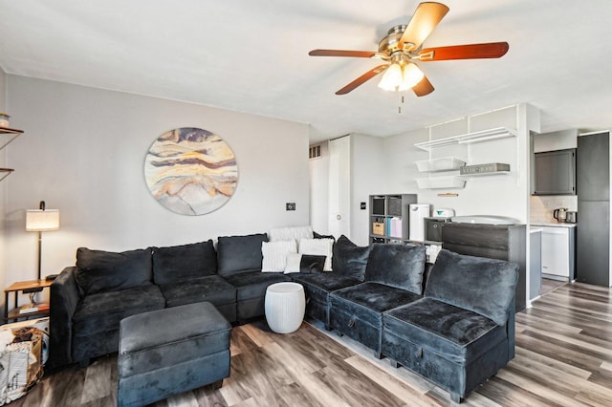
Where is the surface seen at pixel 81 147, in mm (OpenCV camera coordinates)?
(-2386, -595, 3119)

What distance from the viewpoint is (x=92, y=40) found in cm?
225

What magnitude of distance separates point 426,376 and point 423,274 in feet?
3.21

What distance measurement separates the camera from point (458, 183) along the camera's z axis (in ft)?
14.2

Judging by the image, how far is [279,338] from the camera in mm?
2879

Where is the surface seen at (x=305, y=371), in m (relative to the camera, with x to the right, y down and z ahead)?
(0.00, 1.34, 2.33)

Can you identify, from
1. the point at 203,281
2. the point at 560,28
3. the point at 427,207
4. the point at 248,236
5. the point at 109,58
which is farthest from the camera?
the point at 427,207

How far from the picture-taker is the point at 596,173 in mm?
4645

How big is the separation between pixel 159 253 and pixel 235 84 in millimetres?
2044

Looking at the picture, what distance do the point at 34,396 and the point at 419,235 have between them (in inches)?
182

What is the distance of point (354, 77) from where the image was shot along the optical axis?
9.49 feet

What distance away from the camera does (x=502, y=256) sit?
3436 mm

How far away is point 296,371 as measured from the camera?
92.0 inches

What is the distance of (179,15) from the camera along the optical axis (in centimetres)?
194

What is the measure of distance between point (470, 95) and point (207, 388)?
3883 millimetres

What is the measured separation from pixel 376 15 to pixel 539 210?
5.54 m

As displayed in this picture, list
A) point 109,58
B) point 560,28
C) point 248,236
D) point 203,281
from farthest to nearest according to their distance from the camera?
point 248,236, point 203,281, point 109,58, point 560,28

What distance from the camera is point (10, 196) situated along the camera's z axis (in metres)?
2.80

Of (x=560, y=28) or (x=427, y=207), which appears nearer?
(x=560, y=28)

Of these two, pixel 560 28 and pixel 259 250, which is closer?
pixel 560 28

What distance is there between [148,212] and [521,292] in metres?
4.65

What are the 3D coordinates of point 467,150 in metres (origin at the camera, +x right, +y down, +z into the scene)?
(2.38, -0.78, 4.32)
